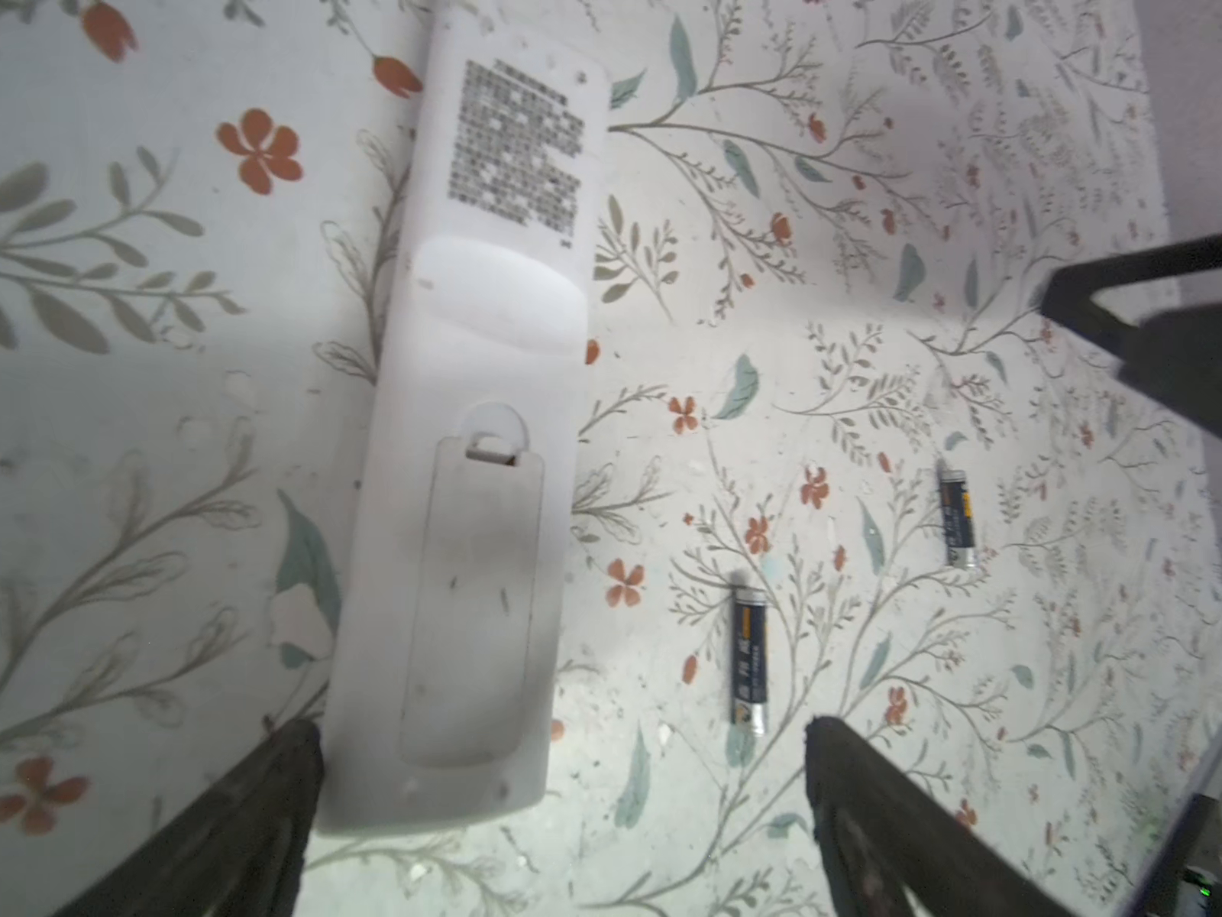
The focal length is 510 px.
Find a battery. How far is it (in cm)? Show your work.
Pixel: (747, 628)
Opposite edges: (749, 587), (749, 730)
Apparent size = 730 - 587 = 143 px
Actual size ~ 4.4 cm
Distance = focal length * actual size / apparent size = 510 * 4.4 / 143 = 15.7 cm
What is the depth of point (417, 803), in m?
0.099
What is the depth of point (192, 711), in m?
0.101
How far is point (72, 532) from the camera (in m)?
0.095
